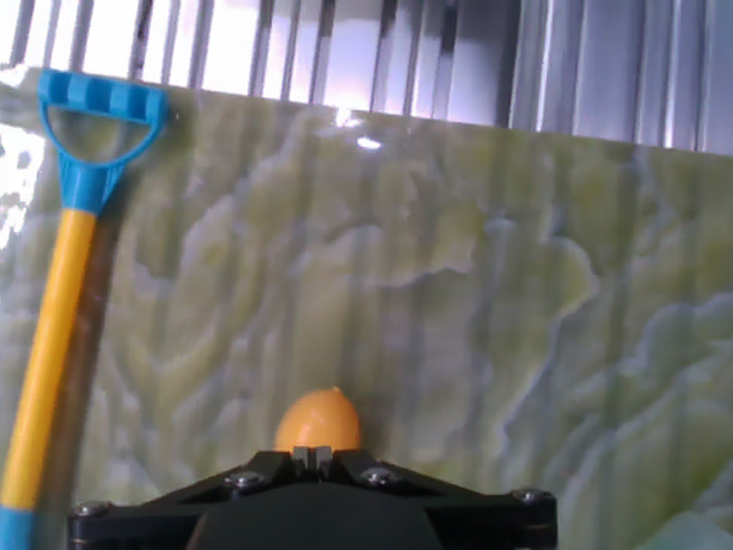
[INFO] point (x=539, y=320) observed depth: 42.8 cm.
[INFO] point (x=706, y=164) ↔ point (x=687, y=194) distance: 2.3 cm.
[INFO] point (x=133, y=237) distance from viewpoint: 42.8 cm.
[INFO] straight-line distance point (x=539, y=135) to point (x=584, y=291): 10.1 cm.
